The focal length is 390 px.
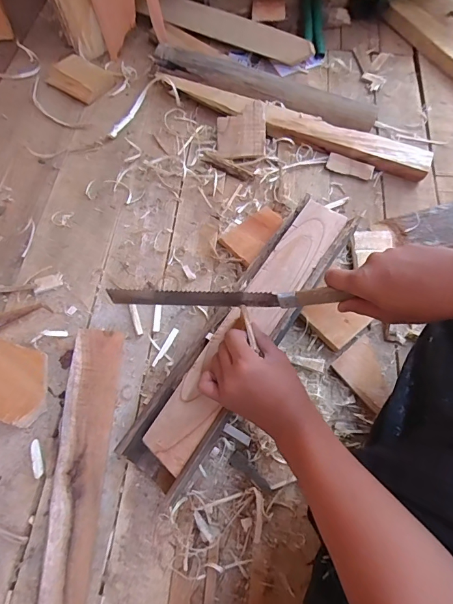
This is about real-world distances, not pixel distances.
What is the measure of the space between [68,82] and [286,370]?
703 millimetres

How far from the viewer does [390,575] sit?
265 millimetres

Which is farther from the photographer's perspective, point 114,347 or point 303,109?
point 303,109

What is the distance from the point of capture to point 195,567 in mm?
425

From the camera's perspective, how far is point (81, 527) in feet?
1.404

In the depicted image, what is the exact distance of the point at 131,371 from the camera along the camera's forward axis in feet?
1.706

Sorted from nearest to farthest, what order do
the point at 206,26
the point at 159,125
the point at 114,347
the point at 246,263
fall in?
the point at 114,347 < the point at 246,263 < the point at 159,125 < the point at 206,26

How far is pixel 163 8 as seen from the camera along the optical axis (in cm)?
82.5

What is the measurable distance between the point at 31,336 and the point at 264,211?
0.387 m

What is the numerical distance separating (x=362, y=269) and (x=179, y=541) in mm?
353

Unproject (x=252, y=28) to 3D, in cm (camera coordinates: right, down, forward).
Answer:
(5.2, -54.4, 78.3)

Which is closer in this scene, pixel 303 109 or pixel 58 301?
pixel 58 301

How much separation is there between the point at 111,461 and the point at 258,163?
20.39 inches

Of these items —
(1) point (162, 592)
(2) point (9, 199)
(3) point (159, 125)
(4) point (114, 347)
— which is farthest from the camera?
(3) point (159, 125)

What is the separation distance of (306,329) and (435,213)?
0.295m

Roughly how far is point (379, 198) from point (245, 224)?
23.6 cm

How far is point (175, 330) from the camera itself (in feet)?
1.783

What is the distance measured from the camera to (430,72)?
785 millimetres

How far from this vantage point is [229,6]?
0.859 meters

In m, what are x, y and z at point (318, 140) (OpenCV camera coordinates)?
(0.159, -0.280, 0.681)

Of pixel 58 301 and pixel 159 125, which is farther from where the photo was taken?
pixel 159 125

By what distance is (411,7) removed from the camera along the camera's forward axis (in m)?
0.828

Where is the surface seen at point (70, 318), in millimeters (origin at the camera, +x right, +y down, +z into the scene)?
(-219, 23, 553)
